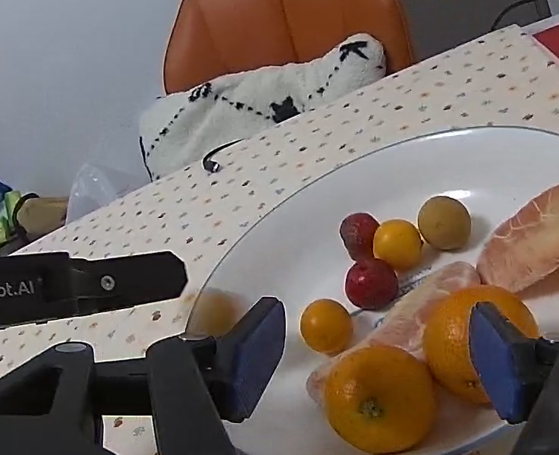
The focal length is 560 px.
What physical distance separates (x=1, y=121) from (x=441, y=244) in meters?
1.86

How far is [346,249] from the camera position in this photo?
0.924ft

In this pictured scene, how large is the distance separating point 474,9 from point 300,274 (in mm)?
1516

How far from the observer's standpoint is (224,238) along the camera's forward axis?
39.4 cm

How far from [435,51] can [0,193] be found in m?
1.53

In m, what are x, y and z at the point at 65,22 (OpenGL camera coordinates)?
(-0.683, 0.608, -1.591)

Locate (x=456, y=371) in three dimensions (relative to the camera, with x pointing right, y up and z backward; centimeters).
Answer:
(5.4, -4.6, -16.8)

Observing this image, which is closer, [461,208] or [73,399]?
[73,399]

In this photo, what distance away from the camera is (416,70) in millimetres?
483

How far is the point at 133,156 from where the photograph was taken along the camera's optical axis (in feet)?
5.93

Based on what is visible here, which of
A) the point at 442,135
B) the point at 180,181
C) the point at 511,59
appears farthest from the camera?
the point at 180,181

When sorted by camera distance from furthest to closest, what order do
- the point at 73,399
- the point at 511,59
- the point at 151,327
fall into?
the point at 511,59 → the point at 151,327 → the point at 73,399

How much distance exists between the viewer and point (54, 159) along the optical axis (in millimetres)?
1820

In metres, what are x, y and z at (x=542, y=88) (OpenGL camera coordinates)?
(0.177, 0.093, -0.347)

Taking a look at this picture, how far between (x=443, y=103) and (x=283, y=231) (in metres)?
0.18

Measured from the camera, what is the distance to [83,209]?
1631 millimetres

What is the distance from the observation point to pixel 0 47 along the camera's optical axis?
1.63 metres

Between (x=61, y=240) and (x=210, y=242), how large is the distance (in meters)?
0.24

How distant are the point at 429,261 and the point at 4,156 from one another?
6.207ft

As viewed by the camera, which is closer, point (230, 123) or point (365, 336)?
point (365, 336)

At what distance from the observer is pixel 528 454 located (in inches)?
2.37

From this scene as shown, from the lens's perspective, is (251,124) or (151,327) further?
(251,124)

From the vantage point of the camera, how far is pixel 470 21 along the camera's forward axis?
155.0 centimetres
